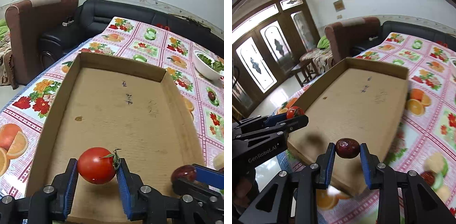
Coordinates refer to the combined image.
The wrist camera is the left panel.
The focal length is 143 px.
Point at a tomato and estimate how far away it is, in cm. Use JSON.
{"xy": [96, 165], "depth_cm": 10.1}
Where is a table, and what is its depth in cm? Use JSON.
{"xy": [80, 48], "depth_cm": 37.8}
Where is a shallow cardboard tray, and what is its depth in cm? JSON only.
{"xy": [173, 89], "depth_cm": 25.4}
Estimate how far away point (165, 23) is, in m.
1.05
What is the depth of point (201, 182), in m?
0.12
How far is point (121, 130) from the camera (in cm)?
20.8
